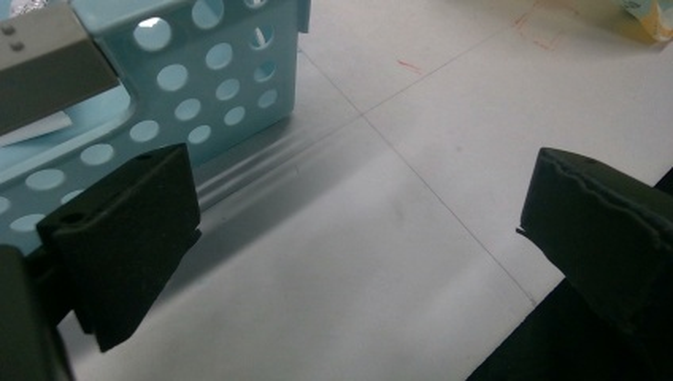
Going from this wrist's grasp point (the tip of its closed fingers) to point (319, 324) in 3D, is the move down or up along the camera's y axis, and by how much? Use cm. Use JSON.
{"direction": "down", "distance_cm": 5.3}

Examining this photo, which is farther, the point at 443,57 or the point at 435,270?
the point at 443,57

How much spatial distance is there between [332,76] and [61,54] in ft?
0.408

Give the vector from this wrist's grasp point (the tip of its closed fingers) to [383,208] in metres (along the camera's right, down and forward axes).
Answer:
(0.015, 0.012, 0.037)

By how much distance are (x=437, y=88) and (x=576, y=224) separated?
0.395ft

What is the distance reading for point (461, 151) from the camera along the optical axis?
0.526 ft

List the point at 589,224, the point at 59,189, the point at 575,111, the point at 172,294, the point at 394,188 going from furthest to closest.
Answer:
the point at 575,111
the point at 394,188
the point at 172,294
the point at 59,189
the point at 589,224

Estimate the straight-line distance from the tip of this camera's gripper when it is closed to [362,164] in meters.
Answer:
0.046

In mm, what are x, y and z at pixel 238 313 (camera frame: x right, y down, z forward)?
(-35, 44, 123)

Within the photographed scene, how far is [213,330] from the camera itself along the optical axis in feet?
0.394

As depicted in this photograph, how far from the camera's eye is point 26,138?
0.138m

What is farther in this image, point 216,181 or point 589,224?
point 216,181

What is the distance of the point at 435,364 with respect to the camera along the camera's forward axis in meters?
0.122

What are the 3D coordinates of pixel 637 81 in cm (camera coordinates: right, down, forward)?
(16.7, -6.1, 19.0)

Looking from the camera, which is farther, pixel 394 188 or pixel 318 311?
pixel 394 188

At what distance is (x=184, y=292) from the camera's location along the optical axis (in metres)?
0.124

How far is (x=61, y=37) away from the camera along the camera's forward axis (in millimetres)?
63

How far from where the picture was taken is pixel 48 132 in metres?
0.139

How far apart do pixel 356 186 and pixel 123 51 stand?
9.5 centimetres

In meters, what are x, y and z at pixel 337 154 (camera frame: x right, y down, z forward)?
(0.000, -0.016, 0.154)

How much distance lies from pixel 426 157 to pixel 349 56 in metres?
0.068

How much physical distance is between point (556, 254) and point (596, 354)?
0.081 m

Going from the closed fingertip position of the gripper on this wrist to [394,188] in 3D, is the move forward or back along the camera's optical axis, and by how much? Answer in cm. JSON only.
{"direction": "forward", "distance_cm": 4.2}

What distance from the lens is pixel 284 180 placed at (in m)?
0.147

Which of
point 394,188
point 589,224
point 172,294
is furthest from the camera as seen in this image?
point 394,188

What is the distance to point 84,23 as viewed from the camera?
65 mm
